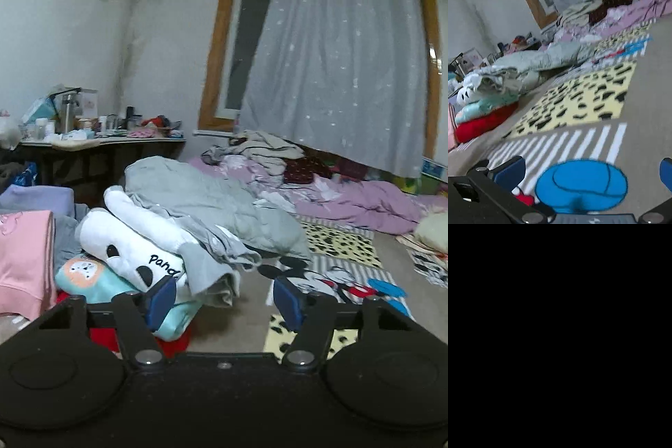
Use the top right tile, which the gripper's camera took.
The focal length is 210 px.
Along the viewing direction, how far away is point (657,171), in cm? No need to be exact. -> 16 centimetres.
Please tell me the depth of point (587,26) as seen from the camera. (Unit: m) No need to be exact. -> 1.27 metres.
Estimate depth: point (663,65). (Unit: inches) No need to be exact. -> 14 inches.
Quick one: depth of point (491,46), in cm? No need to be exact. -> 225 centimetres.
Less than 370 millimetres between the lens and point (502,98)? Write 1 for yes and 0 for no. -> 0
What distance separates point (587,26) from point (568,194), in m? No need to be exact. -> 1.26 metres.
